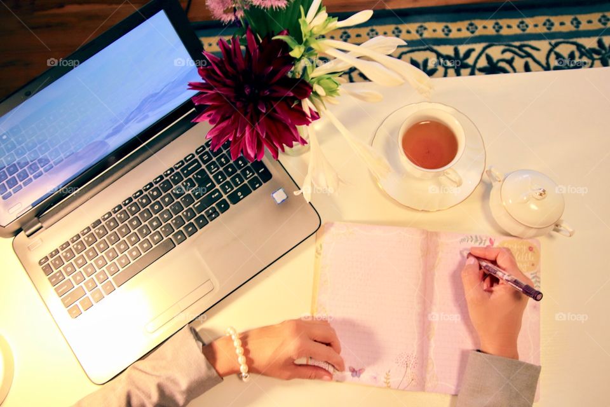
Question: Next, the distance between the open notebook located at [407, 303] and the teacup located at [449, 124].
Answer: The distance is about 237 mm.

Question: In this photo, does the laptop keyboard lie less than 300 mm from the point the shot was taken from? Reply YES or NO.
Answer: NO

Question: Camera-to-open notebook range?
Answer: The depth is 809 mm.

Question: Say the depth of the saucer.
Answer: 805 mm from the camera.

Question: What is the distance between the camera and the purple pen?
Answer: Depth: 759 mm.

Question: Work out how far the teacup is from the camera's viewpoint.
Answer: Its depth is about 769 mm.

Question: Estimate the distance from the camera to pixel [335, 271].
Answer: Approximately 826 mm.

